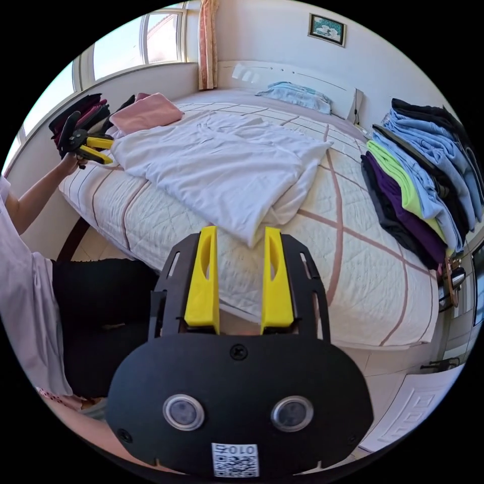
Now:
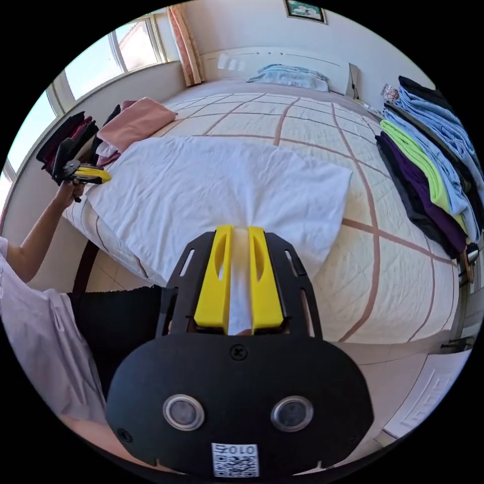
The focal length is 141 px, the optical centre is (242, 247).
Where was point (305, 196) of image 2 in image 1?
[274, 189]
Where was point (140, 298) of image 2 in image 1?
[119, 266]
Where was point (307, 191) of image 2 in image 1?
[277, 185]
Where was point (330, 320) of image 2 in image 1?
hidden
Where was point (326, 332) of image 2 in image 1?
hidden
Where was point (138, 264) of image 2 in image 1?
[124, 234]
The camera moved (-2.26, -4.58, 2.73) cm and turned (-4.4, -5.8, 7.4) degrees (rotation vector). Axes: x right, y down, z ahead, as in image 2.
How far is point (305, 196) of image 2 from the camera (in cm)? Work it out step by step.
Match in image 1: (274, 189)
Lens distortion: too large to triangulate
Depth by eye ≈ 15.5 cm
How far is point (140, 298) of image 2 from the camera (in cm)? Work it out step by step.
Match in image 1: (119, 266)
Lens distortion: too large to triangulate
Depth by eye ≈ 21.2 cm
